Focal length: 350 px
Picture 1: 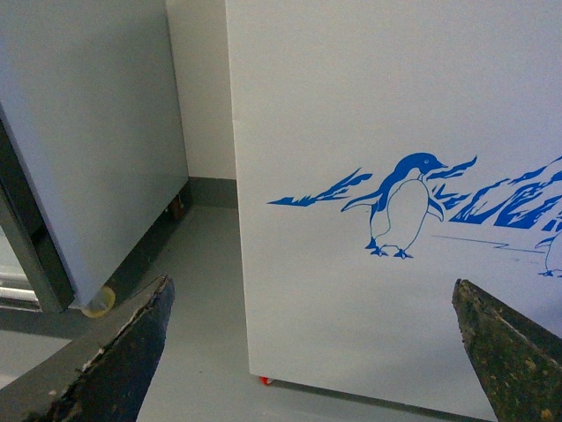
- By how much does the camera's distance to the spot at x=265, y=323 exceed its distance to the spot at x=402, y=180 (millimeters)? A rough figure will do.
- 159 mm
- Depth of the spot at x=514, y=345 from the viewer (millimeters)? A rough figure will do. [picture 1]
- 76 mm
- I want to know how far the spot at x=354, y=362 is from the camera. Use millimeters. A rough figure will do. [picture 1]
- 522 mm
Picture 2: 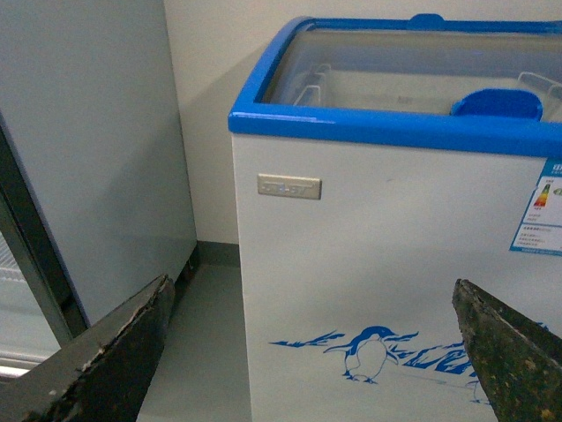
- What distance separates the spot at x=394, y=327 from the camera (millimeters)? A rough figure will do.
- 464 mm
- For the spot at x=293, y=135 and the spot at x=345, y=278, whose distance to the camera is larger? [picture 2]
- the spot at x=345, y=278
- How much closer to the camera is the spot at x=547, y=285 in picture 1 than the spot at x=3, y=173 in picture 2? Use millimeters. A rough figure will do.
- 88 mm
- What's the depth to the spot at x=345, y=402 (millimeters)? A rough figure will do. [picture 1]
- 581 mm
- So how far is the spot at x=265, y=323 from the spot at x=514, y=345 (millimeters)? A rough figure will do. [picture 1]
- 467 mm
